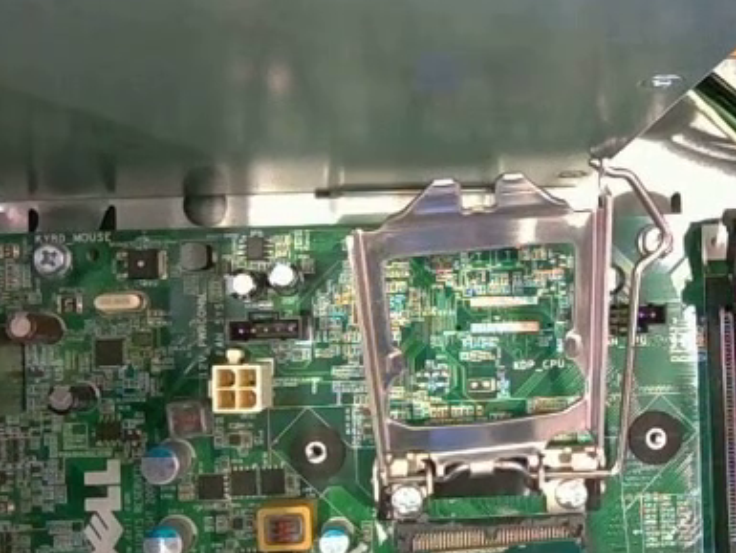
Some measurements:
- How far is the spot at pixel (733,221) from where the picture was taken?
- 15 centimeters
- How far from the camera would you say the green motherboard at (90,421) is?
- 17 centimeters
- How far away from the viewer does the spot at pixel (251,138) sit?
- 13 centimeters
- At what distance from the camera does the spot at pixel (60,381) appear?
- 17 centimeters
